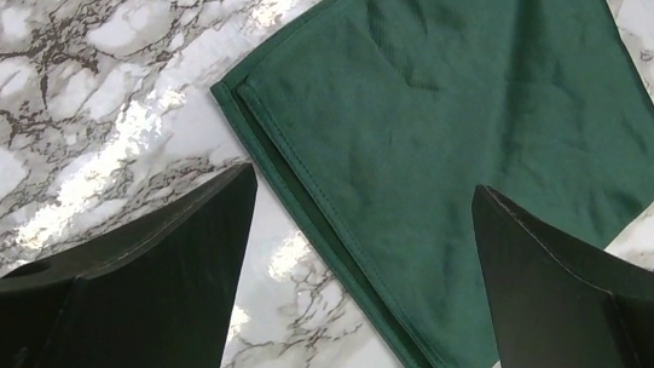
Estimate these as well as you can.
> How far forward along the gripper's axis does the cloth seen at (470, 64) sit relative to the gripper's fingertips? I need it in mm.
140 mm
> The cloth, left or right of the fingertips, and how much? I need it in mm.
Right: 63 mm
